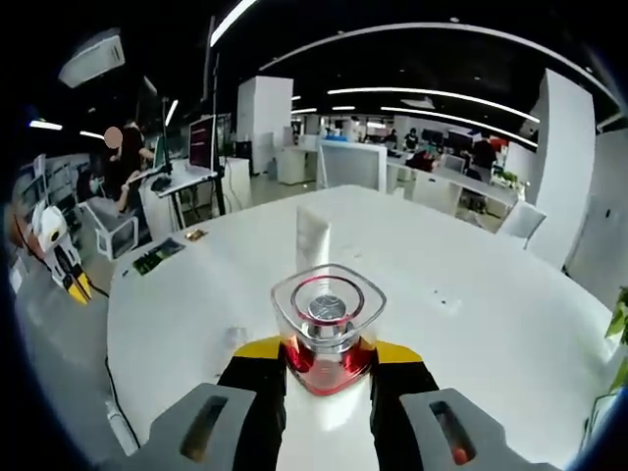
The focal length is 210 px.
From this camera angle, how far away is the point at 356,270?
1.454 ft

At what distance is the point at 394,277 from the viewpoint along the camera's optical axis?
0.43m

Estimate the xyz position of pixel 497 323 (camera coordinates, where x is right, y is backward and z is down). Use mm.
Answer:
(346, -296, 157)

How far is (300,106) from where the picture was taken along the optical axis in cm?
477.2

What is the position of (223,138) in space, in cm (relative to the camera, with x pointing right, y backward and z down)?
(-268.8, -438.2, -279.0)

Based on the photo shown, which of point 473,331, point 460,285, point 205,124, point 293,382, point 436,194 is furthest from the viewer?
point 436,194

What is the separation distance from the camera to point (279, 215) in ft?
2.24

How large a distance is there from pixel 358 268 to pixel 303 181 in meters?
3.86

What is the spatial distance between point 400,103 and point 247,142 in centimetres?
422.0

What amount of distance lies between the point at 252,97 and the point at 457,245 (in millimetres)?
5009

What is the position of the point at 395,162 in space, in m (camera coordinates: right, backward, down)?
(0.882, -2.404, -1.073)

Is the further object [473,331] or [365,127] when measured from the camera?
[365,127]

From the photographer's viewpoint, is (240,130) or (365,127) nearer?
(240,130)

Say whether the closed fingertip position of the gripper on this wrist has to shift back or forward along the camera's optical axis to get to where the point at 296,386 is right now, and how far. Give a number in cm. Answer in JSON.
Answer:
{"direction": "forward", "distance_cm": 9.2}

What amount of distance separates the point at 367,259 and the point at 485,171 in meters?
3.90

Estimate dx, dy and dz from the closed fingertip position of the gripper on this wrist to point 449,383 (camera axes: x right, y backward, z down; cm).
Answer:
(16.5, -8.3, 14.1)

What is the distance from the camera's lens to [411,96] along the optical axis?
13.888 feet

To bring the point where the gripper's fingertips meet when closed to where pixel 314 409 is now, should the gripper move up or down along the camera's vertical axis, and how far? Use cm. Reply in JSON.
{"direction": "down", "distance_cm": 14.0}

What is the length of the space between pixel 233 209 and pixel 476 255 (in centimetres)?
217.1

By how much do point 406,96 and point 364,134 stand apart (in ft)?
5.69

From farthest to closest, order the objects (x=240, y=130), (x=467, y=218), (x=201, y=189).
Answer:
(x=240, y=130)
(x=467, y=218)
(x=201, y=189)

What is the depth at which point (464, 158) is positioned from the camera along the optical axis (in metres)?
3.51

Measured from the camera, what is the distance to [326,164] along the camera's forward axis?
124.1 centimetres

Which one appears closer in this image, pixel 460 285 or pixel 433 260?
pixel 460 285

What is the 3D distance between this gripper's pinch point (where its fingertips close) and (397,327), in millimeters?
226

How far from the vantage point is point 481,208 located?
123.20 inches

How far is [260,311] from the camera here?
1.071 feet
